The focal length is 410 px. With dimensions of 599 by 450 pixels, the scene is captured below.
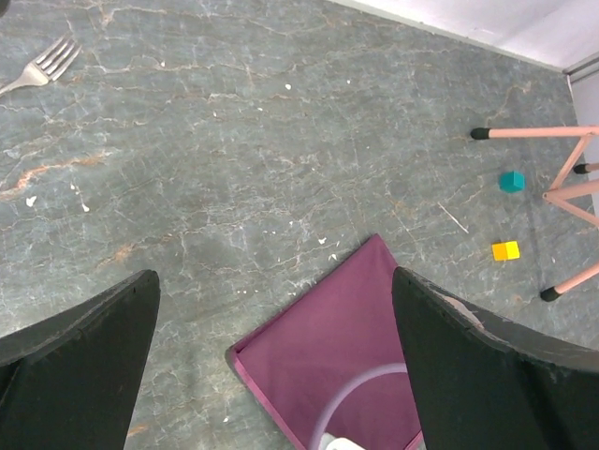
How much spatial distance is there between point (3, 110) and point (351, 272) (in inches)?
16.19

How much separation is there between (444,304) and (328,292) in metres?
0.389

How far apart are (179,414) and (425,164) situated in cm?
46.5

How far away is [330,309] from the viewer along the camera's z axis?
0.489 metres

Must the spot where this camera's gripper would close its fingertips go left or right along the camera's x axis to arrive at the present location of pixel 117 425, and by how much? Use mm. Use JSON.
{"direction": "left", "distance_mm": 40}

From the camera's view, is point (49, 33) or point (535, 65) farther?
point (535, 65)

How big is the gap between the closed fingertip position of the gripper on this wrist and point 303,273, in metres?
0.338

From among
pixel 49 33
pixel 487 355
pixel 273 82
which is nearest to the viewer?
pixel 487 355

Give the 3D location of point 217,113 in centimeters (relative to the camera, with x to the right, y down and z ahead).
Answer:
(-9.7, -13.0, 47.1)

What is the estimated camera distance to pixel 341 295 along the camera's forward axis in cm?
50.0

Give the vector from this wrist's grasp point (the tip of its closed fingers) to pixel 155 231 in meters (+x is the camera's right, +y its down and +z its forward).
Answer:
(-0.140, -0.013, 0.266)

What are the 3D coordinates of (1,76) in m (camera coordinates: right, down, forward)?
(-0.289, -0.144, 0.374)

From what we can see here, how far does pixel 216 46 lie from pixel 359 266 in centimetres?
32.4

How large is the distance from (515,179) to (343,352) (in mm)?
409

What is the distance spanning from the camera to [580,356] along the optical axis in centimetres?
7.4

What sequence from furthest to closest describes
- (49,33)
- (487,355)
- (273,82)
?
1. (273,82)
2. (49,33)
3. (487,355)

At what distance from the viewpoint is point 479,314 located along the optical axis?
100mm

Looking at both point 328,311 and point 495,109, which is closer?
point 328,311

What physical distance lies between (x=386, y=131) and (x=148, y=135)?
0.329 metres

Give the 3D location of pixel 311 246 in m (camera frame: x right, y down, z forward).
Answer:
(0.013, 0.026, 0.495)

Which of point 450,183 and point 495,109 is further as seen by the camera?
point 495,109

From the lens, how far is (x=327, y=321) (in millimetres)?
484

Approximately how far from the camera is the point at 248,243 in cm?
45.9

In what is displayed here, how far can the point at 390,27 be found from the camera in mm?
630

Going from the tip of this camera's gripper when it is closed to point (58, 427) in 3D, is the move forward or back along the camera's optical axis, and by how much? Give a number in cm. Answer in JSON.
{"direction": "back", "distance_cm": 7.1}

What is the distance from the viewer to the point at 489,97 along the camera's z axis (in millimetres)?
706

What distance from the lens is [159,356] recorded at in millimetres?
394
